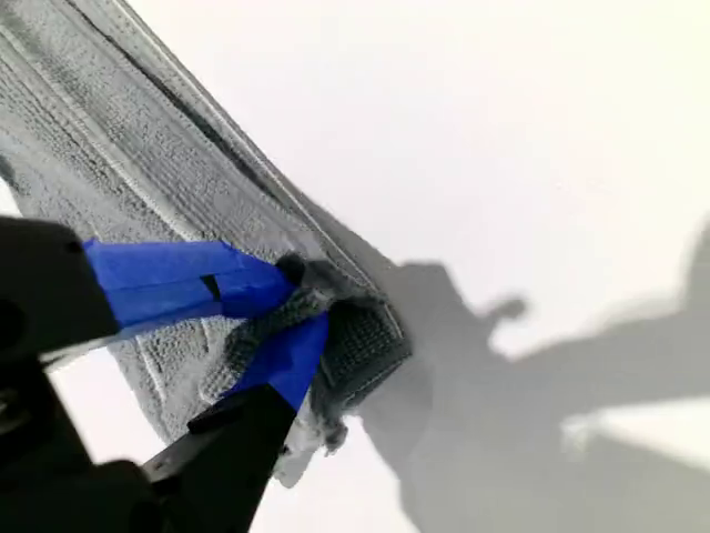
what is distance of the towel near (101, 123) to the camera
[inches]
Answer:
~6.9 in
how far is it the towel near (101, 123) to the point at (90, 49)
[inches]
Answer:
~1.0 in
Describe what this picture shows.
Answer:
A black gripper with blue-covered fingertips pinches a grey, towel-like cloth on a white surface, with shadows falling to the right.
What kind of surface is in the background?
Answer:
A plain white surface
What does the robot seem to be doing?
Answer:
It seems to be gripping a piece of cloth near its corner, perhaps to fold or move it.
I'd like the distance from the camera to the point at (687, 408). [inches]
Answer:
~4.7 in
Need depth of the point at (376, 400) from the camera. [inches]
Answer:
~6.3 in
